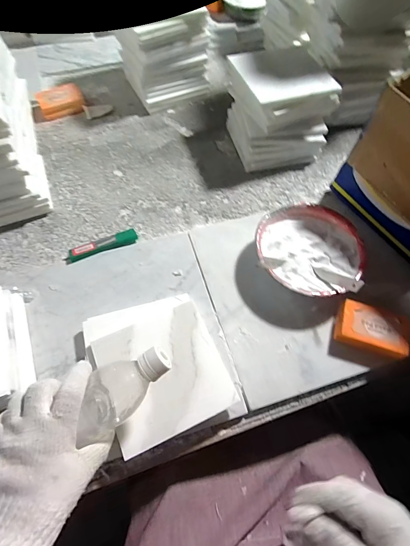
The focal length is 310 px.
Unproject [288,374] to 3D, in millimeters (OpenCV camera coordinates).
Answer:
(118, 143, 433)

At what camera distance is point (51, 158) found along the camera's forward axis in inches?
24.68

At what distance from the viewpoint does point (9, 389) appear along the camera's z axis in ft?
1.20

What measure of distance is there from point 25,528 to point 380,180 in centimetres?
59.4

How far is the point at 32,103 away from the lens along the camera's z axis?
0.69 m

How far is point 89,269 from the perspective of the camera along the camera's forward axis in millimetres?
506

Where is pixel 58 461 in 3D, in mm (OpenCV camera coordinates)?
(-126, 162, 263)

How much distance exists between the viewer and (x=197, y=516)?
41.3cm

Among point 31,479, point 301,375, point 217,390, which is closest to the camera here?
point 31,479

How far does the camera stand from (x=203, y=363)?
406 mm

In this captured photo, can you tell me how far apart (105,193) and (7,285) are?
0.776 ft

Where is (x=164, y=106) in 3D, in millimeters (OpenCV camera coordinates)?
(-94, -387, 710)

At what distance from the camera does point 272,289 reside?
0.49 meters

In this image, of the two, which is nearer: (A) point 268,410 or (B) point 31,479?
(B) point 31,479

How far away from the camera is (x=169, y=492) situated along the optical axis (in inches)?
16.77

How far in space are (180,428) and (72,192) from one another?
0.47 meters

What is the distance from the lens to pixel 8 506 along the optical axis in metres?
0.24

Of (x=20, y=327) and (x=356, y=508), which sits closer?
(x=356, y=508)

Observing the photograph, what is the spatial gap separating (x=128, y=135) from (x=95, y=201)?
19.2 centimetres

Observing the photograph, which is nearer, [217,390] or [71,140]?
[217,390]

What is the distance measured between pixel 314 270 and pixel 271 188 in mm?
215

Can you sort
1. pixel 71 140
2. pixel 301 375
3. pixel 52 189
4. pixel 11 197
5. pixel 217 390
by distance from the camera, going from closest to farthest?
pixel 217 390 → pixel 301 375 → pixel 11 197 → pixel 52 189 → pixel 71 140

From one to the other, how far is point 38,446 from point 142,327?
19.1cm
